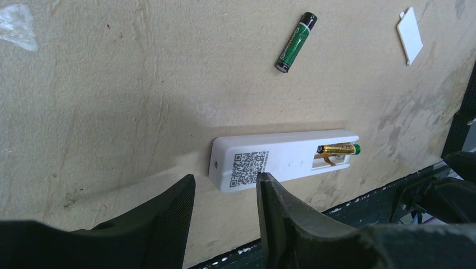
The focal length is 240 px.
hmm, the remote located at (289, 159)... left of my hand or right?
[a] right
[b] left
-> a
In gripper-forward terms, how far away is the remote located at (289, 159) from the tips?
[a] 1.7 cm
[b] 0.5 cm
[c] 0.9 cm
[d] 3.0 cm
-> d
